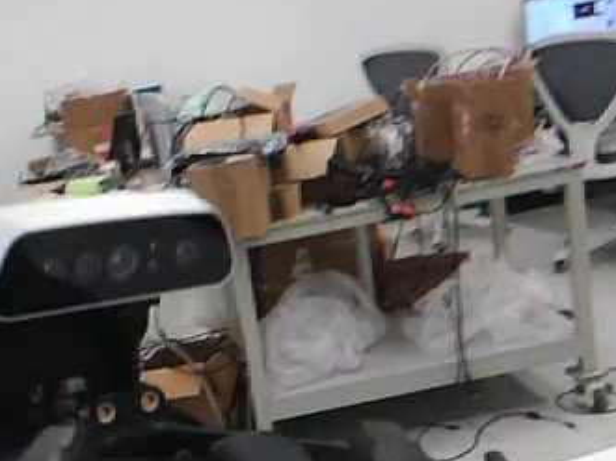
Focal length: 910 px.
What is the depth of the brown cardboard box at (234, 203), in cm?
216.4
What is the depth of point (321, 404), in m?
2.330
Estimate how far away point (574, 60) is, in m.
3.110
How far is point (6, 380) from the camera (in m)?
0.206
